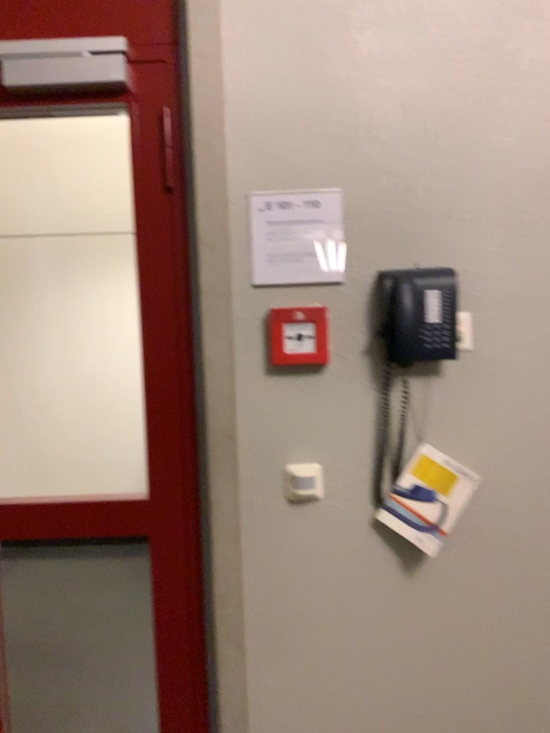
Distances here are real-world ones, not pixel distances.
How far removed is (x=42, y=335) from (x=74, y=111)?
296cm

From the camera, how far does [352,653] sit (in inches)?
59.1

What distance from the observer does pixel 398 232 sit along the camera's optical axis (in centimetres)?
144

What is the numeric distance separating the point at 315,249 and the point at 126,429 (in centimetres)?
317

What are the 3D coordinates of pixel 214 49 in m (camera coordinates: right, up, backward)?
(-0.13, 0.71, -1.40)

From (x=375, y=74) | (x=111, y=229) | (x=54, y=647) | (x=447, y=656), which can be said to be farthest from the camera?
(x=111, y=229)

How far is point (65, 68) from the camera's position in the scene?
1.41 meters

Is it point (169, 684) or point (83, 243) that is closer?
point (169, 684)

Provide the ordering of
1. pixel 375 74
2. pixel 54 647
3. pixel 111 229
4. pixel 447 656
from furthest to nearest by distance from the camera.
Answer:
pixel 111 229, pixel 54 647, pixel 447 656, pixel 375 74

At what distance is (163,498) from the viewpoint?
1534 mm

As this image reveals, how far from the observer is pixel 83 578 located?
3.64 metres

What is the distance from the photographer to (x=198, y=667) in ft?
5.05

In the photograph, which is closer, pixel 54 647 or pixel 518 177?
pixel 518 177

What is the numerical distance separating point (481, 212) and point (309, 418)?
0.63 m

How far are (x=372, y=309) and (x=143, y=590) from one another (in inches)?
104

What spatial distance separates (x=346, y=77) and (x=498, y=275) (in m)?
0.57

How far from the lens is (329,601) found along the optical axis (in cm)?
149

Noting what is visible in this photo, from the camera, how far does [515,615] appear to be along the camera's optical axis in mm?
1504

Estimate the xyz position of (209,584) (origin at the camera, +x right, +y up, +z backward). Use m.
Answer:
(-0.16, -0.54, -1.48)

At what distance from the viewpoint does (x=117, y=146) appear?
410 centimetres

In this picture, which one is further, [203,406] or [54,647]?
[54,647]

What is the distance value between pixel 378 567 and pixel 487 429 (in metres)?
0.42

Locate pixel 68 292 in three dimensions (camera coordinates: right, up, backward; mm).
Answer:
(-1392, 451, -4180)
